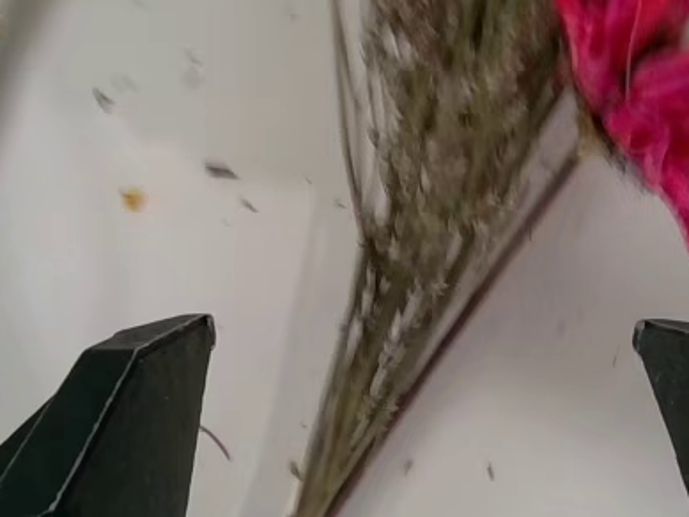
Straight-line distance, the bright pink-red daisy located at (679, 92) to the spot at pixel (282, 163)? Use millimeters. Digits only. 92
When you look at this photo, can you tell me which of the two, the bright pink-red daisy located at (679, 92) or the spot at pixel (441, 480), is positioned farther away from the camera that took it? spot at pixel (441, 480)
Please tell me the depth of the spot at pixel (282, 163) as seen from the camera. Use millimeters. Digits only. 170
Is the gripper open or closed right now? The gripper is open, with its two fingers well apart.
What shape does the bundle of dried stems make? It fans out, narrow at the bottom and wider towards the top.
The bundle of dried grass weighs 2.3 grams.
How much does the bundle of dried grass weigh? The bundle of dried grass weighs 2.3 grams.
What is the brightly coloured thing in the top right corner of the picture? A pink-red flower
